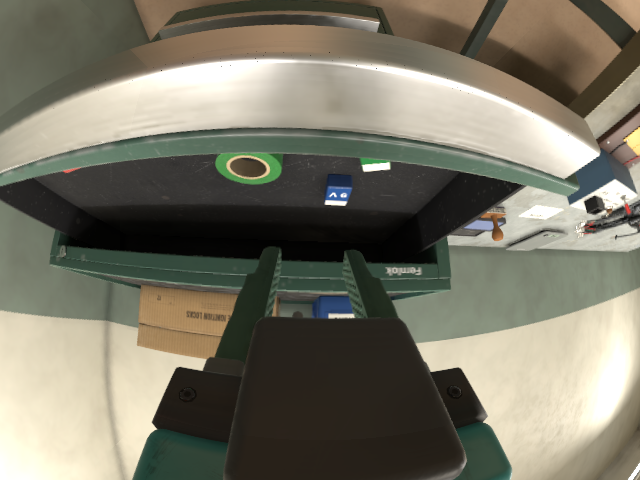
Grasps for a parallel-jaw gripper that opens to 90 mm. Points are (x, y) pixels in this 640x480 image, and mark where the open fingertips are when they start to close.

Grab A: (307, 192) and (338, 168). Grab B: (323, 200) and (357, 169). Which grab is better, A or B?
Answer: B

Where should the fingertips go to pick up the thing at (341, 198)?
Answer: [[316, 185], [357, 187]]

